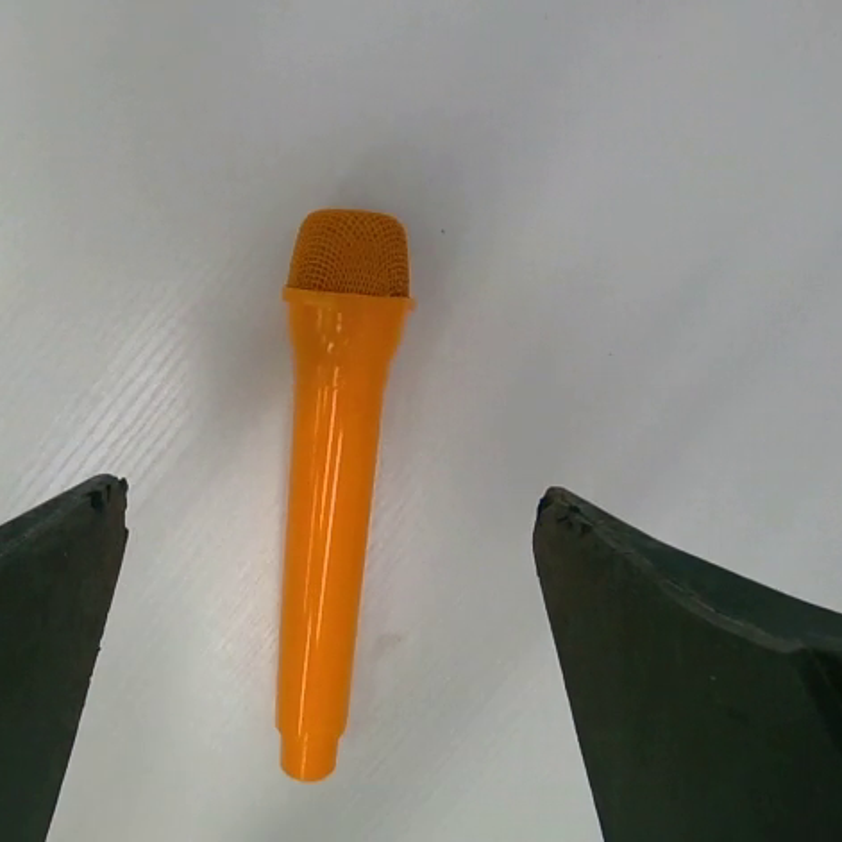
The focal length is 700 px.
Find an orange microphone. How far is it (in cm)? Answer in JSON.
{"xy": [345, 292], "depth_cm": 24.1}
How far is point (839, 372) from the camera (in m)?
0.312
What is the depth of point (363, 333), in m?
0.247
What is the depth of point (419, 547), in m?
0.307
